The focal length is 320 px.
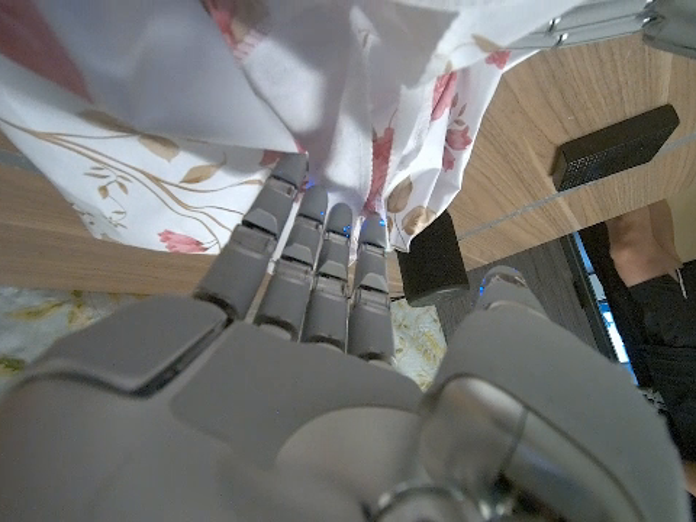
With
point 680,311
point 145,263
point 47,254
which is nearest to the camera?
point 47,254

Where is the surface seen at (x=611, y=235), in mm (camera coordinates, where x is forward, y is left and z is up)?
(1053, -874, 77)

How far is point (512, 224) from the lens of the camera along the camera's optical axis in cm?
50.4

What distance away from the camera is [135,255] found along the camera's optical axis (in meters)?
0.38

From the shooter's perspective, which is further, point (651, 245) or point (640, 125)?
point (651, 245)

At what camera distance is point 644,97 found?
0.28 meters

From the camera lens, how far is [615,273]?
4.230ft

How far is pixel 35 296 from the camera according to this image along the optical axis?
405 mm

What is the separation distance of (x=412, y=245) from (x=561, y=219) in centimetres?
30.7

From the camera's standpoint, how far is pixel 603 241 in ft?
4.37

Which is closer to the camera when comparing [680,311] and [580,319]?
[680,311]

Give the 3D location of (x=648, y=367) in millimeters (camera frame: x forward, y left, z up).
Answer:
(1161, -1118, -366)

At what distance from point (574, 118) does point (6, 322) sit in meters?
0.64

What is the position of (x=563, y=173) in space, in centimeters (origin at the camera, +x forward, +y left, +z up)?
(34.2, -23.0, 8.6)

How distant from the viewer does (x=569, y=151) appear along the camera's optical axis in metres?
0.32

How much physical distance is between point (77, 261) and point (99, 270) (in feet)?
0.10

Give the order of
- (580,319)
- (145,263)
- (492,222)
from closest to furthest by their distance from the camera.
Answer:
(145,263)
(492,222)
(580,319)

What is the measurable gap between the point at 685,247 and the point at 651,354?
1.579ft

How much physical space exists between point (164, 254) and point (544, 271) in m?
1.74

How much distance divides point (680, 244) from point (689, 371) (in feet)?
1.76

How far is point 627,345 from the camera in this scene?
129.1 centimetres

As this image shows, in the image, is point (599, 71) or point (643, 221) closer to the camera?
point (599, 71)

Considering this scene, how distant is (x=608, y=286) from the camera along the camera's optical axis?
4.412 ft
